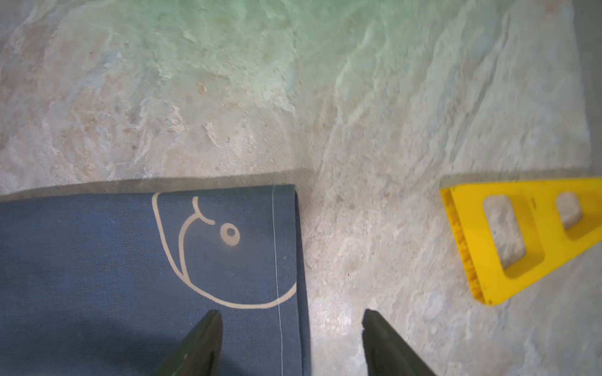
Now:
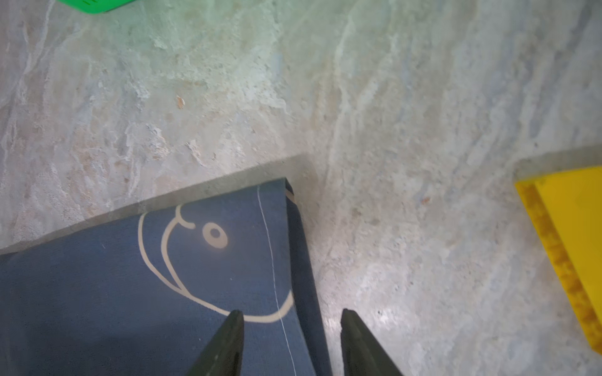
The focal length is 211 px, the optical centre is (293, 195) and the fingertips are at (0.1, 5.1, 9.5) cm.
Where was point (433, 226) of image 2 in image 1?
[390, 214]
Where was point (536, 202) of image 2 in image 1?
[450, 202]
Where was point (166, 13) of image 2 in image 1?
[198, 13]
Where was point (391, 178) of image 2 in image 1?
[366, 177]
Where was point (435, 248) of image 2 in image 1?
[390, 229]
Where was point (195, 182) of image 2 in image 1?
[206, 159]
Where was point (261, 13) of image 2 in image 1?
[283, 37]
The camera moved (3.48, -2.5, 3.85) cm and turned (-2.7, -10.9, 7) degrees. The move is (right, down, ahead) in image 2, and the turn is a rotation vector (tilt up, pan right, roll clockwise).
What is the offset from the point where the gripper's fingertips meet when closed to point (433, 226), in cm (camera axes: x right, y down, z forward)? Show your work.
In image 1: (390, 214)
Lens distortion: small
With the camera's turn undone = (390, 214) rotated by (2.7, 10.9, -7) degrees = (445, 190)
Shift in y = 190 − 226 = -36 px
Pixels from centre = 190 − 195 = -5 px
Depth = (focal length × move down − pixels from centre × move ahead) ÷ shift = (211 × (-2.5) − (-5) × 3.85) ÷ (-36) = (-527.5 − (-19.25)) ÷ (-36) = -508.25 ÷ (-36) = 14.1 cm
Right of the camera ≈ 9.4 cm
Down from the camera ≈ 1.9 cm
Offset = (right, down, depth) − fingertips = (9.4, 1.9, 14.1) − (0.1, 5.1, 9.5) = (9.3, -3.2, 4.6) cm
Is that point where the fingertips would close? no
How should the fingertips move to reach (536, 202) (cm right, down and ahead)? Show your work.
In image 1: (450, 202)
Lens distortion: small
With the camera's turn undone = (450, 202) rotated by (2.7, 10.9, -7) degrees = (523, 167)
Shift in y = 167 − 202 = -35 px
Pixels from centre = 167 − 195 = -28 px
Depth = (focal length × move down − pixels from centre × move ahead) ÷ shift = (211 × (-2.5) − (-28) × 3.85) ÷ (-35) = (-527.5 − (-107.8)) ÷ (-35) = -419.7 ÷ (-35) = 12.0 cm
Right of the camera = (x − centre x) × depth ÷ focal length = (536 − 293) × 12.0 ÷ 211 = 13.8 cm
Down from the camera = (y − centre y) × depth ÷ focal length = (202 − 195) × 12.0 ÷ 211 = 0.4 cm
Offset = (right, down, depth) − fingertips = (13.8, 0.4, 12.0) − (0.1, 5.1, 9.5) = (13.7, -4.7, 2.5) cm
Is that point where the fingertips would close? no
